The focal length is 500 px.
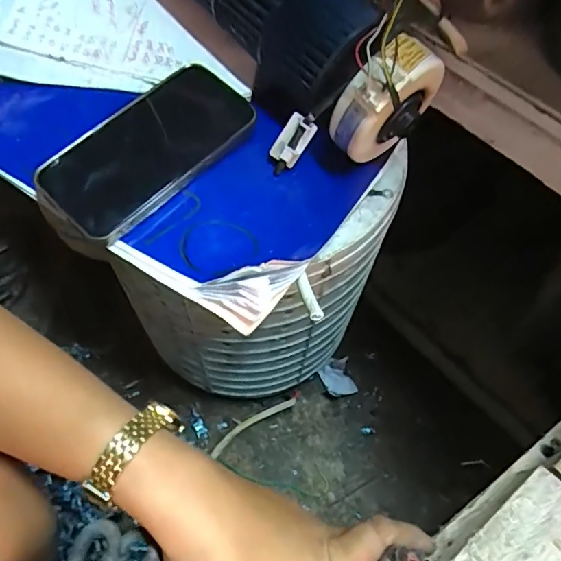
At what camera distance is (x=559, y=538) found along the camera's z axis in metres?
0.259

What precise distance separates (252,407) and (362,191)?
38.8cm

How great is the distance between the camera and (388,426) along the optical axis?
66.1 centimetres

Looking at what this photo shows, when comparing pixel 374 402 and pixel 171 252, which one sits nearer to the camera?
pixel 171 252

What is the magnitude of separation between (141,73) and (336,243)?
212 mm

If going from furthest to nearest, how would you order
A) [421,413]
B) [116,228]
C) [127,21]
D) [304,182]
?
[421,413] → [127,21] → [304,182] → [116,228]

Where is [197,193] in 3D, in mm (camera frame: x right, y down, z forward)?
(-61, -65, 370)

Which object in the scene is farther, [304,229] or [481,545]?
[304,229]

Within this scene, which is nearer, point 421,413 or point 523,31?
point 523,31

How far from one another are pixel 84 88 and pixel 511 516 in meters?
0.415

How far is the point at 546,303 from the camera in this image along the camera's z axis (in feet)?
1.700

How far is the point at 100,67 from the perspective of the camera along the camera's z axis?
0.409 m

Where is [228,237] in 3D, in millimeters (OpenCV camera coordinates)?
(-37, -31, 355)

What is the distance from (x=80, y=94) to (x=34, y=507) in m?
0.296

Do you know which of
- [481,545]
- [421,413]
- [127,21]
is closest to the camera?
[481,545]

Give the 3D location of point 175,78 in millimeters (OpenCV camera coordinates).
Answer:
(-84, -161, 397)

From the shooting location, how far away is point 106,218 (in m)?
0.337

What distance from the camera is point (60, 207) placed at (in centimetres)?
34.5

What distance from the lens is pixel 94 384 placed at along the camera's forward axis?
9.60 inches

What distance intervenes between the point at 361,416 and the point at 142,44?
0.504 m

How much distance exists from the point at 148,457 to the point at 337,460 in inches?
18.04

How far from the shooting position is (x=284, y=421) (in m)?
0.661

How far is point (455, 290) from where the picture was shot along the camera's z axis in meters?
0.702
